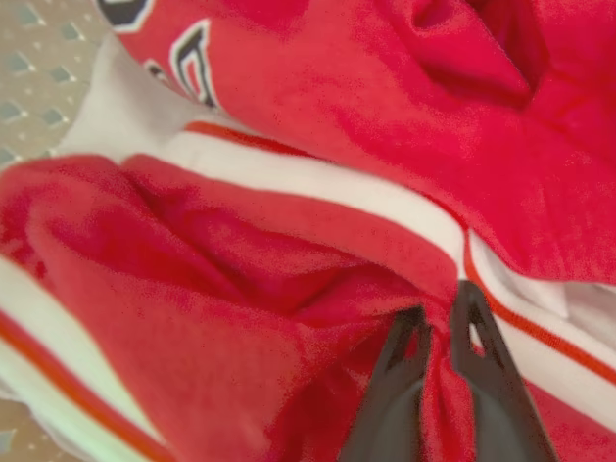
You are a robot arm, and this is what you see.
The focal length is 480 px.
Where along the depth axis is the point at column 39, row 8, counting from the camera, in cm? A rough figure will do. Spell it out.
fourteen centimetres
Report the depth value at the point at column 8, row 41. Report lengths in cm. A rough figure will do. Spell it out.
fourteen centimetres
I'd like the distance from the camera to the point at column 72, row 58. Report lengths in cm. A rough figure will do. Spell it out.
fifteen centimetres
Find the distance between the point at column 71, row 3 and the camera. Report lengths in cm. A rough figure will do. Spell it out.
fifteen centimetres
what depth is the point at column 56, row 17 at
Report lengths in cm. A rough figure will do. Spell it out.
fourteen centimetres
Estimate depth: the point at column 19, row 102. Report lengths in cm. A rough figure will do. Spell it out.
fourteen centimetres
